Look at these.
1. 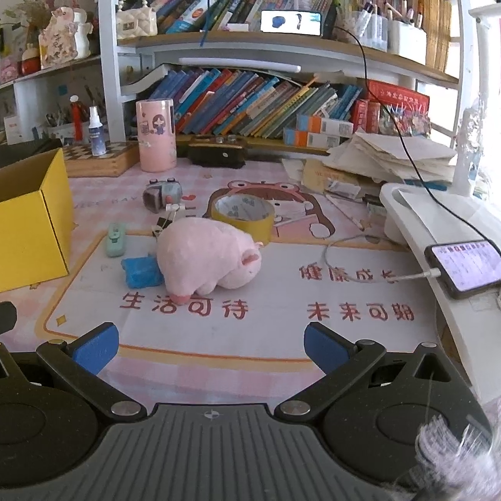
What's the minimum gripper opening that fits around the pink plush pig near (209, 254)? Roughly 7.0cm.
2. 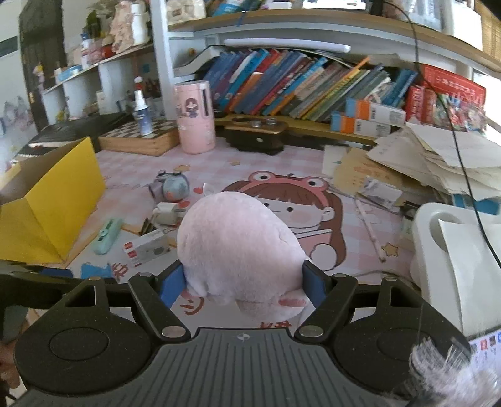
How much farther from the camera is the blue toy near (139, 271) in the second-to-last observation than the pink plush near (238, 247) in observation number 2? 18.0cm.
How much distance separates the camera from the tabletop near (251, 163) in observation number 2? Roughly 45.6cm.
